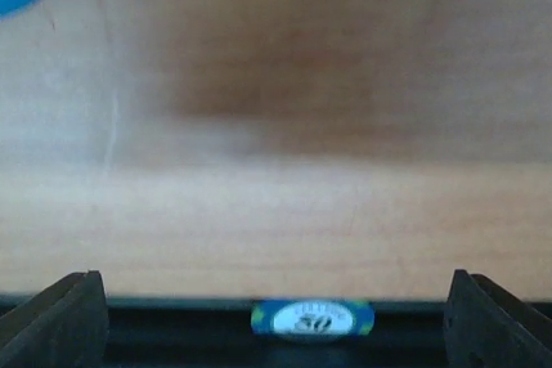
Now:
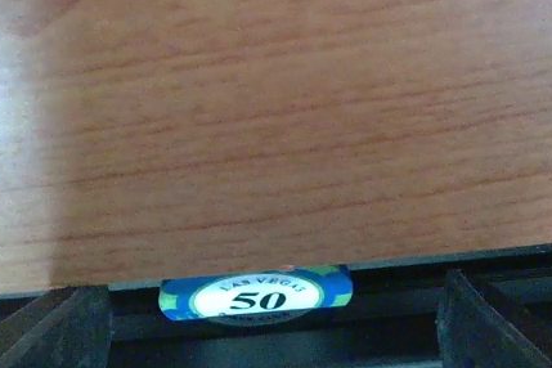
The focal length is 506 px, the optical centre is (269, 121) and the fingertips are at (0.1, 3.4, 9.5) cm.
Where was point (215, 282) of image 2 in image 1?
[290, 305]
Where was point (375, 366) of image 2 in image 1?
out of view
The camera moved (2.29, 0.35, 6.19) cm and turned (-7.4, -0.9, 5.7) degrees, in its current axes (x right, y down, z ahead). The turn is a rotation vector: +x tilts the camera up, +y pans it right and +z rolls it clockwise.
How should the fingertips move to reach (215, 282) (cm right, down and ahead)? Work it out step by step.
Match in image 1: (290, 305)
Lens distortion: small
Without the rotation = (290, 305) rotated by (7.4, 0.9, -5.7) degrees = (311, 231)
Shift in x = 311 - 215 = 96 px
Pixels from centre = 311 - 269 = 42 px
Depth = (focal length * move right - pixels from centre * move ahead) / shift = (506 * 2.29 - 42 * 6.19) / 96 = (1158.74 - 259.98) / 96 = 898.76 / 96 = 9.4 cm
Right of the camera = (x - centre x) * depth / focal length = (215 - 269) * 9.4 / 506 = -1.0 cm
Down from the camera = (y - centre y) * depth / focal length = (282 - 121) * 9.4 / 506 = 3.0 cm
From the fingertips = (right, down, depth) - fingertips = (-1.0, 3.0, 9.4) - (0.1, 3.4, 9.5) = (-1.1, -0.4, -0.1) cm
Is that point where the fingertips would close? yes
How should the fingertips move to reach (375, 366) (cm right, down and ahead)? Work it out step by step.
Match in image 1: out of view, so can't triangulate
Depth ~ 10.2 cm
Right of the camera = (x - centre x) * depth / focal length = (375 - 269) * 10.2 / 506 = 2.1 cm
Down from the camera = (y - centre y) * depth / focal length = (366 - 121) * 10.2 / 506 = 4.9 cm
From the fingertips = (right, down, depth) - fingertips = (2.1, 4.9, 10.2) - (0.1, 3.4, 9.5) = (2.0, 1.5, 0.7) cm
Is that point where the fingertips would close? maybe
